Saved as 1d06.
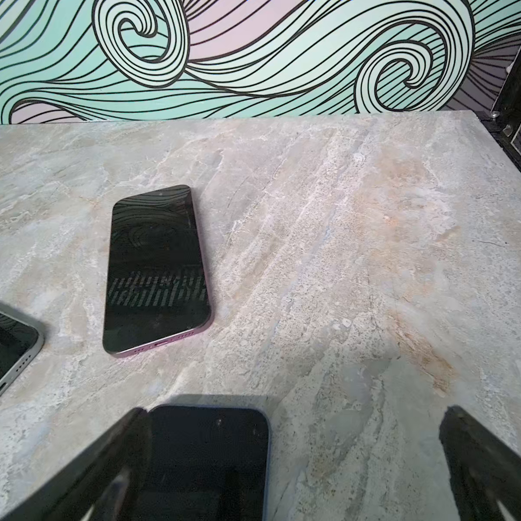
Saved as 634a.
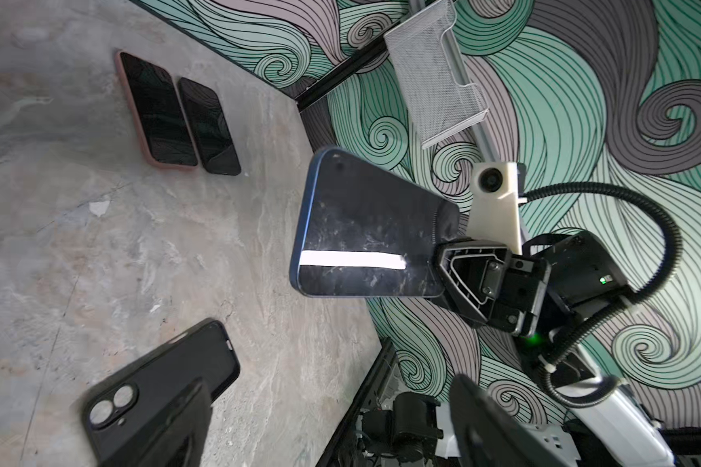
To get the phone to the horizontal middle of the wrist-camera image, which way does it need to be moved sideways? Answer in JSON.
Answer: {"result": "right"}
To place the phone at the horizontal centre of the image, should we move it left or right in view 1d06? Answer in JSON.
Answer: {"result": "right"}
